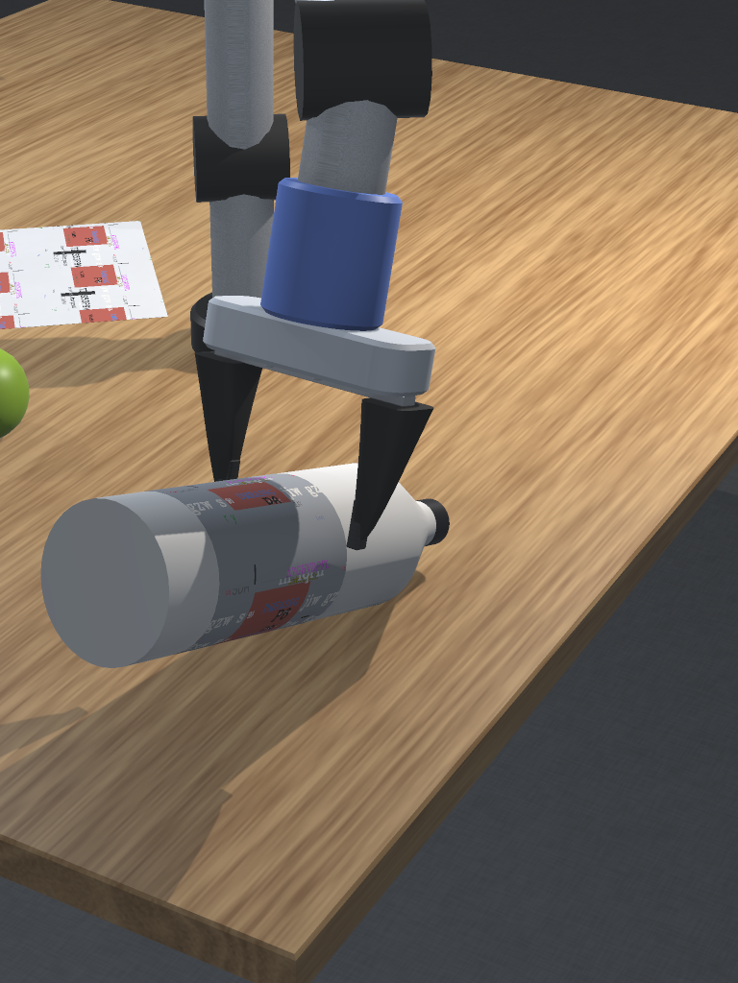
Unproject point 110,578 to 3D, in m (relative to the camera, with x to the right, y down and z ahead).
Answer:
(-0.132, 0.044, 0.997)

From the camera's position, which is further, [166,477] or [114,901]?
[166,477]

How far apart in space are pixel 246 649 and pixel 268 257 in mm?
244

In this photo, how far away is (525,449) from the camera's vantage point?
4.587 ft

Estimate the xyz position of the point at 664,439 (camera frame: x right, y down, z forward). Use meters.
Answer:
(0.214, -0.038, 1.415)

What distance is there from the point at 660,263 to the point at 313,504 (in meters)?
0.697

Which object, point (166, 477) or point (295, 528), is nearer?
point (295, 528)

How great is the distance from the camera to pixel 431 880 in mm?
2242

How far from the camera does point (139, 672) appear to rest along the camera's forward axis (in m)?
1.153

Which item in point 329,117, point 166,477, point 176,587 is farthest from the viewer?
point 166,477

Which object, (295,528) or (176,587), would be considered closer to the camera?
(176,587)

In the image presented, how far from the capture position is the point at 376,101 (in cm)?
105.1

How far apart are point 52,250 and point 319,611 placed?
70.1cm

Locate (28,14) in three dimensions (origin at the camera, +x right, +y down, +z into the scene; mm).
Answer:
(-406, -569, 2323)

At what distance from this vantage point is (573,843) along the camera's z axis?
7.553 ft

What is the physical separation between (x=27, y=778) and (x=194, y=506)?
183mm

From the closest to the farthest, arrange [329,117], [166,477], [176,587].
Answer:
[176,587] → [329,117] → [166,477]

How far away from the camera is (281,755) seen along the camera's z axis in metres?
1.085

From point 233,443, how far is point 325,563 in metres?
0.102

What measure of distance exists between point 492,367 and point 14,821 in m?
0.621

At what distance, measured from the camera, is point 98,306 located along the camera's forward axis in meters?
1.601

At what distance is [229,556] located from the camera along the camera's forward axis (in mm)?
1016

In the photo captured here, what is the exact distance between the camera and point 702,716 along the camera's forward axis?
2.524m
